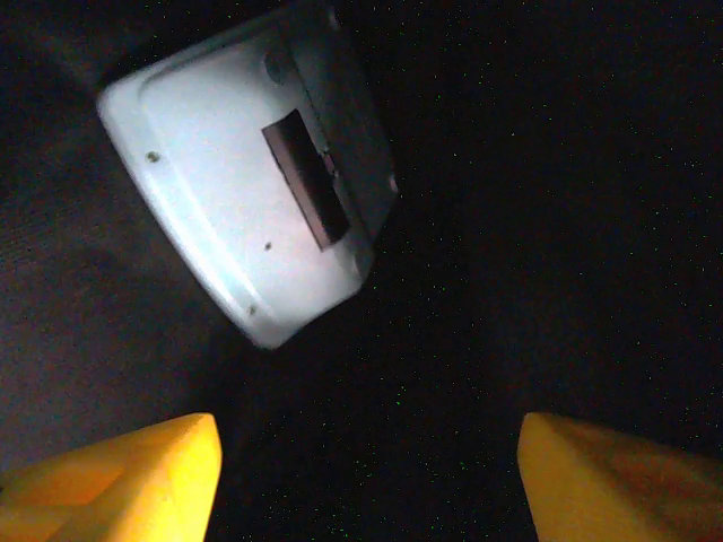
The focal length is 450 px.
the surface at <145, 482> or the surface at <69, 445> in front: The surface at <145, 482>.
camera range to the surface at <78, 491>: 7.1 centimeters.
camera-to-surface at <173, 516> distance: 7.3 centimeters.
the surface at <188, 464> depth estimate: 7.9 centimeters.
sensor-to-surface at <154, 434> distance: 8.0 centimeters.
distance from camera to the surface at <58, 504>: 6.1 centimeters.
